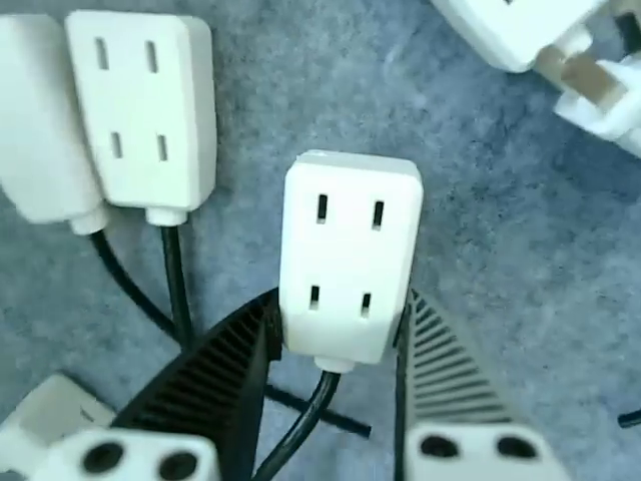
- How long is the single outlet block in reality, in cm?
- Best guess, 6.0cm.
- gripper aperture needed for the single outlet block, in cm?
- Approximately 3.2cm.
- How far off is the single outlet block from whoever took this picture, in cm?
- The single outlet block sits about 10.9cm away.
